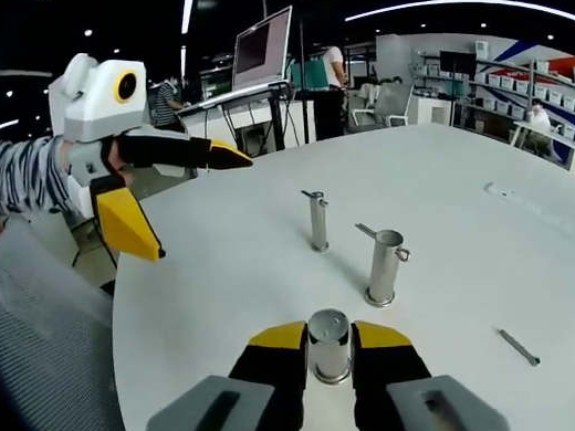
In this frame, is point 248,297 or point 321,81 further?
point 321,81

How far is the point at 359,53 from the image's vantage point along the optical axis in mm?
4788

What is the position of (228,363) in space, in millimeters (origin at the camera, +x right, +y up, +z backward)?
(-47, -108, -145)

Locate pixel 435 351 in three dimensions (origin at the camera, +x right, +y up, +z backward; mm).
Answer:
(103, -100, -122)

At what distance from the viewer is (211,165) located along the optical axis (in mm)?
221

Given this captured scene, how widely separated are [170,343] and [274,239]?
0.162m

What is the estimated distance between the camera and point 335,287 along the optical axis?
196 mm

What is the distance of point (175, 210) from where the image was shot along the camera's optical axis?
14.74 inches

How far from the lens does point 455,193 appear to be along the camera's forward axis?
0.304m

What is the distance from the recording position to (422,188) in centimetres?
33.2

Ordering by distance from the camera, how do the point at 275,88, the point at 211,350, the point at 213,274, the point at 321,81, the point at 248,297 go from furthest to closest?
the point at 321,81, the point at 275,88, the point at 213,274, the point at 248,297, the point at 211,350

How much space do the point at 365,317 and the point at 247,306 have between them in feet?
0.329

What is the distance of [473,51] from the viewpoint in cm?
284.8

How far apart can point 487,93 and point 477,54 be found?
3.027ft

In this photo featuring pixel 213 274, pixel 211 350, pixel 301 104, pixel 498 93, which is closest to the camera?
pixel 211 350

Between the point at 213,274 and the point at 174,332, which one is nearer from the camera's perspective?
the point at 174,332

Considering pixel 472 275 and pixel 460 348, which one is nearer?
pixel 460 348

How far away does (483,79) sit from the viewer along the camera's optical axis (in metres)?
2.965

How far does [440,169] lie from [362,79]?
5766 millimetres

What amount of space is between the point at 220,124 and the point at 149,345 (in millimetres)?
1877

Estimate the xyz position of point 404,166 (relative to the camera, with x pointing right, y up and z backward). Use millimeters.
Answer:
(230, 100, -419)

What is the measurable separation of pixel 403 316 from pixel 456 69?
13.743 ft

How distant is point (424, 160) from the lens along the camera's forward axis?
0.439m
